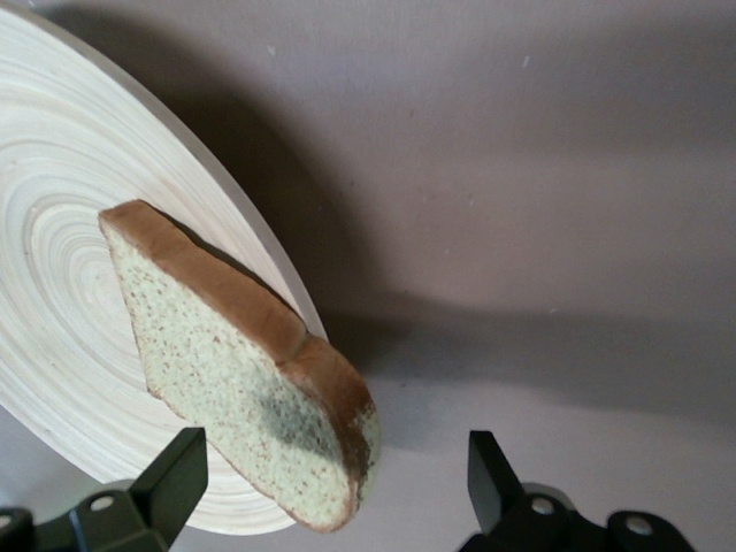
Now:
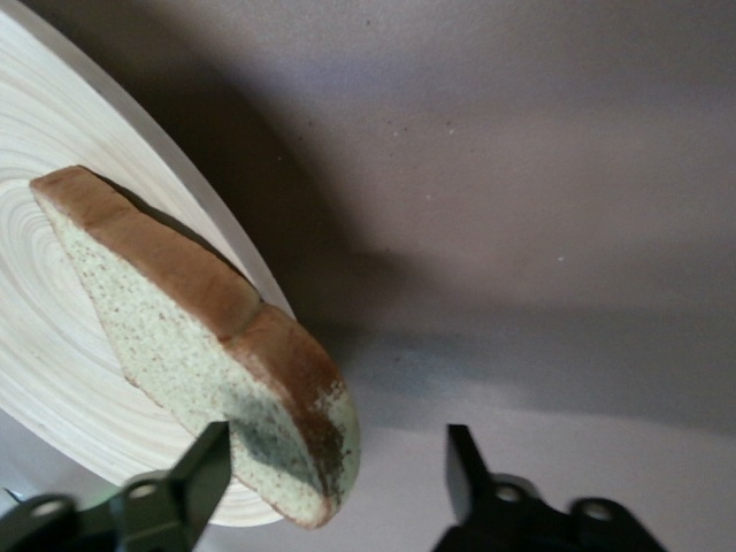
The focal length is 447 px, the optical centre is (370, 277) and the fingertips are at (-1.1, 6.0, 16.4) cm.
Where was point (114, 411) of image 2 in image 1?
[123, 419]
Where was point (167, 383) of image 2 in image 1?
[199, 397]
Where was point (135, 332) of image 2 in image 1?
[176, 350]
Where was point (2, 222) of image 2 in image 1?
[46, 238]
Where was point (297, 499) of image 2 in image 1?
[317, 505]
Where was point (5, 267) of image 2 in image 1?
[37, 278]
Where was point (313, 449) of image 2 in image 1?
[348, 459]
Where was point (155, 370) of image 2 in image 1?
[189, 384]
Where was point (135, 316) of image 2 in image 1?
[182, 336]
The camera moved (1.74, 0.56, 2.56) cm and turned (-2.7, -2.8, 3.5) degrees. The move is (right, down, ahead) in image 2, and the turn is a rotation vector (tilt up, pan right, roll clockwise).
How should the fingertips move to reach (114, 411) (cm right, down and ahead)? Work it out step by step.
In image 1: (123, 419)
Lens distortion: small
Corrected for the turn = (123, 419) rotated by (2.7, 2.8, -3.5) degrees = (162, 406)
Parallax in x = 162 - 114 = 48 px
Pixels from centre = 162 - 370 = -208 px
Depth = (focal length * move right - pixels from centre * move ahead) / parallax = (447 * 1.74 - (-208) * 2.56) / 48 = (777.78 - (-532.48)) / 48 = 1310.26 / 48 = 27.3 cm
Right of the camera ≈ -15.9 cm
Down from the camera ≈ 8.3 cm
Offset = (right, down, depth) - fingertips = (-15.9, 8.3, 27.3) - (-1.1, 6.0, 16.4) = (-14.8, 2.3, 10.9) cm
Is that point where the fingertips would close? no
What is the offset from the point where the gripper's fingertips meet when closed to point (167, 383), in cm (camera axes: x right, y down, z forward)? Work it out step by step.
In image 1: (199, 397)
Lens distortion: small
Corrected for the turn = (199, 397) rotated by (2.7, 2.8, -3.5) degrees = (232, 382)
Parallax in x = 232 - 167 = 65 px
Pixels from centre = 232 - 370 = -138 px
Depth = (focal length * move right - pixels from centre * move ahead) / parallax = (447 * 1.74 - (-138) * 2.56) / 65 = (777.78 - (-353.28)) / 65 = 1131.06 / 65 = 17.4 cm
Right of the camera = (x - centre x) * depth / focal length = (167 - 370) * 17.4 / 447 = -7.9 cm
Down from the camera = (y - centre y) * depth / focal length = (383 - 277) * 17.4 / 447 = 4.1 cm
Offset = (right, down, depth) - fingertips = (-7.9, 4.1, 17.4) - (-1.1, 6.0, 16.4) = (-6.8, -1.9, 1.0) cm
Is that point where the fingertips would close? no
